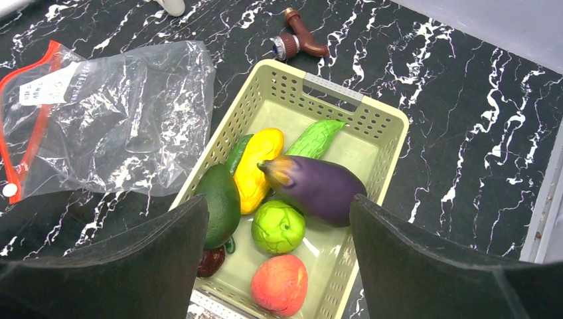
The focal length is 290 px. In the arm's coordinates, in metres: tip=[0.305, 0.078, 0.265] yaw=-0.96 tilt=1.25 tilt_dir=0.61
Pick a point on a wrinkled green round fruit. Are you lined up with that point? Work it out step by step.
Wrinkled green round fruit: pixel (278, 222)
Spot straight below the gripper: (276, 240)
Offset right in the image ≈ 0.002 m
Offset up in the image ≈ 0.019 m
Image right, in the arm's axes = (cos(yaw), sin(yaw)) = (cos(-0.96), sin(-0.96)) = (0.574, -0.819)
Image up, in the arm's axes = (-sin(yaw), cos(yaw)) = (0.819, 0.574)
Move = offset right * image right + offset up * image up = 0.002 * (0.574, -0.819) + 0.019 * (0.819, 0.574) = (0.017, 0.009) m
New position = tip + move = (0.305, 0.078) + (0.017, 0.009) = (0.322, 0.087) m
Length of the move = sqrt(0.017^2 + 0.009^2) = 0.019 m
Lined up (within 0.02 m)? 0.019 < 0.02, so yes
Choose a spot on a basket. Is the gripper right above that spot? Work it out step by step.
Basket: pixel (272, 103)
Spot straight below the gripper: (276, 240)
Offset right in the image ≈ -0.007 m
Offset up in the image ≈ 0.212 m
Image right, in the arm's axes = (cos(yaw), sin(yaw)) = (cos(-0.96), sin(-0.96)) = (0.574, -0.819)
Image up, in the arm's axes = (-sin(yaw), cos(yaw)) = (0.819, 0.574)
Move = offset right * image right + offset up * image up = -0.007 * (0.574, -0.819) + 0.212 * (0.819, 0.574) = (0.170, 0.127) m
New position = tip + move = (0.305, 0.078) + (0.170, 0.127) = (0.475, 0.205) m
Length of the move = sqrt(0.170^2 + 0.127^2) = 0.212 m
Lined up (within 0.02 m)? 0.212 >= 0.02, so no
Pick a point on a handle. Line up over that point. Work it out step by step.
Handle: pixel (321, 84)
Spot straight below the gripper: (276, 240)
Offset right in the image ≈ 0.058 m
Offset up in the image ≈ 0.190 m
Image right, in the arm's axes = (cos(yaw), sin(yaw)) = (cos(-0.96), sin(-0.96)) = (0.574, -0.819)
Image up, in the arm's axes = (-sin(yaw), cos(yaw)) = (0.819, 0.574)
Move = offset right * image right + offset up * image up = 0.058 * (0.574, -0.819) + 0.190 * (0.819, 0.574) = (0.189, 0.062) m
New position = tip + move = (0.305, 0.078) + (0.189, 0.062) = (0.494, 0.140) m
Length of the move = sqrt(0.189^2 + 0.062^2) = 0.199 m
Already lined up (within 0.02 m)? 0.199 >= 0.02, so no
